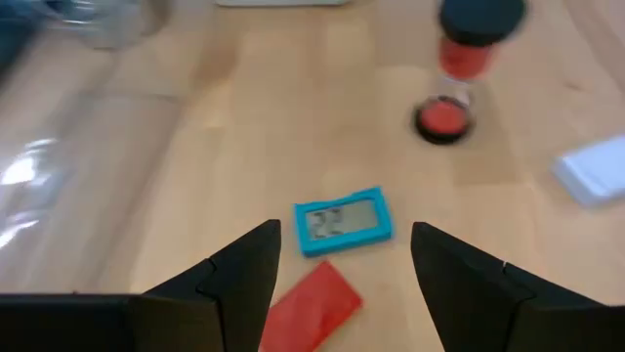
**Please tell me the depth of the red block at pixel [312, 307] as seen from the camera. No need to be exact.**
18 cm

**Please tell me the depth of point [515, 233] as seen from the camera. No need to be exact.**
21 cm

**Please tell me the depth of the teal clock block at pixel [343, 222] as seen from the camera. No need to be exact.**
21 cm

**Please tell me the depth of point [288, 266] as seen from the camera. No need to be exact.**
22 cm

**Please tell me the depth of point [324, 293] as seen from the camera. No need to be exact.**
19 cm

